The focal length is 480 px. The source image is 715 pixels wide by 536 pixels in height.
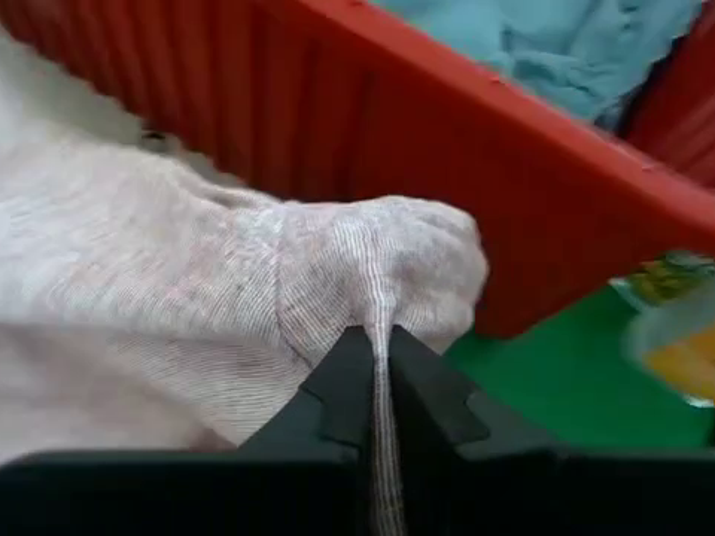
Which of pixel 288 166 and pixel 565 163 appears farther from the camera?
pixel 288 166

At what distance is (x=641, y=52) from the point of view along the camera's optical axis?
17.19 inches

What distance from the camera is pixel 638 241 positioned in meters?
0.21

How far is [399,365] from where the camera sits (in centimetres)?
8.7

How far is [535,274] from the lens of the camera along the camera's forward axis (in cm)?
27.2

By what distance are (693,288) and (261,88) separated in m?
0.33

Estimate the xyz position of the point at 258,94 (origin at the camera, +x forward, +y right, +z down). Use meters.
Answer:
(0.277, -0.057, -0.100)

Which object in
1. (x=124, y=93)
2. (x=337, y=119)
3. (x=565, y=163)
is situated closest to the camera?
(x=565, y=163)

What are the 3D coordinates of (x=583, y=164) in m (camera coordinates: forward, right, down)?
(0.185, 0.083, -0.038)

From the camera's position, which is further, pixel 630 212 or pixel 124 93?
pixel 124 93

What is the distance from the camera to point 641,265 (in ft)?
0.74

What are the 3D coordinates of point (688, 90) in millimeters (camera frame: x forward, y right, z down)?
(347, 228, -123)

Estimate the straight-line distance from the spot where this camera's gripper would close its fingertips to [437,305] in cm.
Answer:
2.1

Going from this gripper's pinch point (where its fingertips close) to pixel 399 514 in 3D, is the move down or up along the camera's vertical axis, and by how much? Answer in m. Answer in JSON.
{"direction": "down", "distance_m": 0.025}

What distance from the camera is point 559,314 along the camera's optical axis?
1.280 ft

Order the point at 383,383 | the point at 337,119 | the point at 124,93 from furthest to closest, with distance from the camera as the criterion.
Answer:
the point at 124,93
the point at 337,119
the point at 383,383

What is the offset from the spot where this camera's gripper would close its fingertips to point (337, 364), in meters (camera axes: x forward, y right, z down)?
(-0.026, -0.007, -0.002)

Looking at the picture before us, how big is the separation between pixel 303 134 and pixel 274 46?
57 mm

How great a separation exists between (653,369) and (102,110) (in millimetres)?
486

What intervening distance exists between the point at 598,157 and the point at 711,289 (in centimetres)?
22.4

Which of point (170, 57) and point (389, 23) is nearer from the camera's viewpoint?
point (389, 23)

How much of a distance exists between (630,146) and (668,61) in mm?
96

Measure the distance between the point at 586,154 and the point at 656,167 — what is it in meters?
0.03

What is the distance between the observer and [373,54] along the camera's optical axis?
0.19 metres

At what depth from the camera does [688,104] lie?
1.085 feet

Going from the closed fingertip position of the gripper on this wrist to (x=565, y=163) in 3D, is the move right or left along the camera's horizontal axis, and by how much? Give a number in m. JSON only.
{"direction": "right", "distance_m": 0.074}

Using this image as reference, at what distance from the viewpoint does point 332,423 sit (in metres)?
0.06
